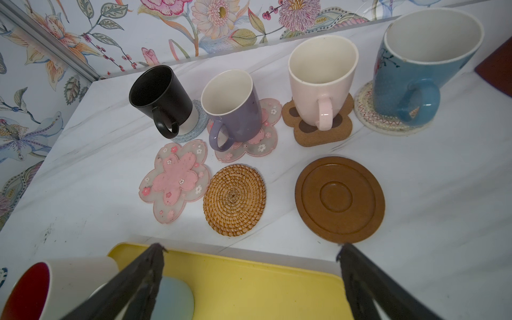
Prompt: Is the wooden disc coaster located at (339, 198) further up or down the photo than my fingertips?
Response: up

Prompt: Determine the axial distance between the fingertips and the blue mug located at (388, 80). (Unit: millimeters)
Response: 164

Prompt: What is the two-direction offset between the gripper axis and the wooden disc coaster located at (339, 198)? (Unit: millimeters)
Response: 125 to the right, 75 down

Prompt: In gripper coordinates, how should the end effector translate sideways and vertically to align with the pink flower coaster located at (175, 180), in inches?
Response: 5.4 to the left, 4.4 down

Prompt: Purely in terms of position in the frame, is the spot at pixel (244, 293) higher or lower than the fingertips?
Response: lower

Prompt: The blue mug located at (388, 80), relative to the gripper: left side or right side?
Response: right

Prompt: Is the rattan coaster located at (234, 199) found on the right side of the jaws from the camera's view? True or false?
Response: false

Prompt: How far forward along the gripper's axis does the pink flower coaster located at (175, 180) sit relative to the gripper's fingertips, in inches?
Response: 8.7

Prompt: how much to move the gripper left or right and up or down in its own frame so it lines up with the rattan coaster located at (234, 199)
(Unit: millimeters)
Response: 21 to the left, 107 down

